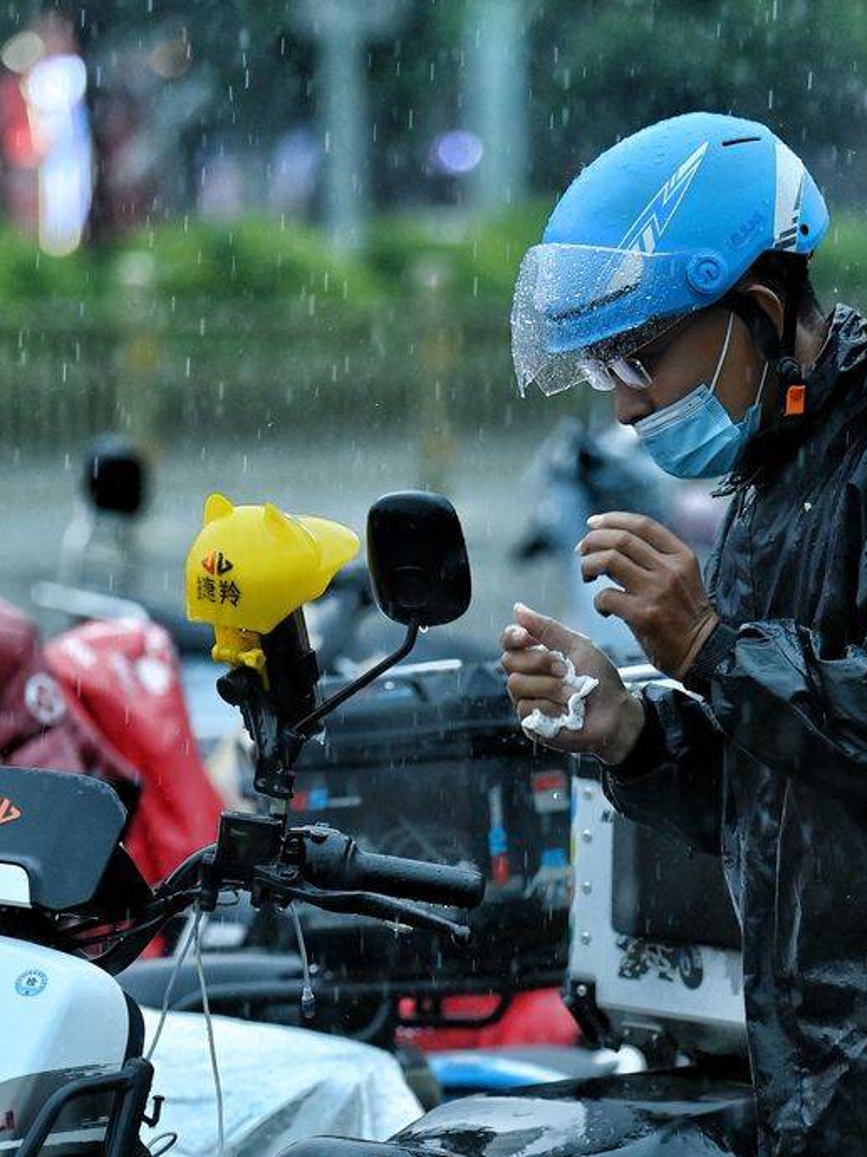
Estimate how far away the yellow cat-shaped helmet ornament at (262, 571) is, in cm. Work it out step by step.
Endpoints: (279, 508), (226, 665)
True size ≈ 17.6 cm
Size in pixels = √((279 - 226)² + (665 - 508)²) = 166 px
Focal length ≈ 7030 px
Depth = focal length × true size / size in pixels = 7030 × 17.6 / 166 = 745.3 cm
